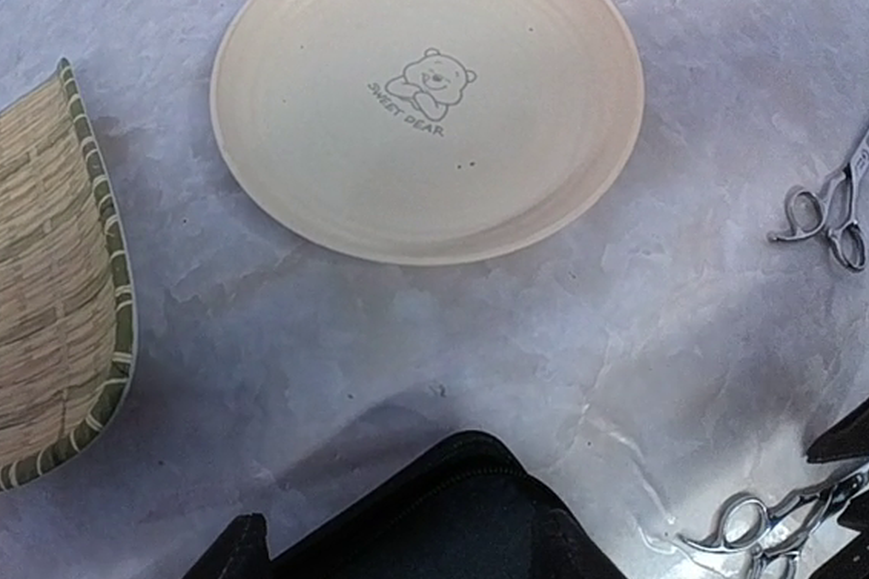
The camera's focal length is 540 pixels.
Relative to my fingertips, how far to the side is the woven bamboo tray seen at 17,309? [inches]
left by 7.6 inches
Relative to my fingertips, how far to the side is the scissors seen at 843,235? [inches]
right by 9.3 inches
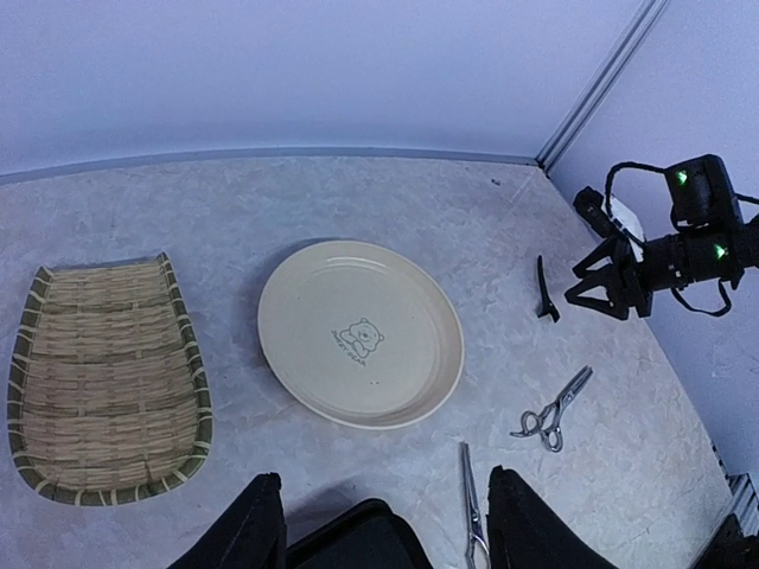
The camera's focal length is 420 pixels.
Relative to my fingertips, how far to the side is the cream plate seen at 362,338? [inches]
left by 0.7 inches
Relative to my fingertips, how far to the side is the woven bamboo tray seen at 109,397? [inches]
left by 8.6 inches
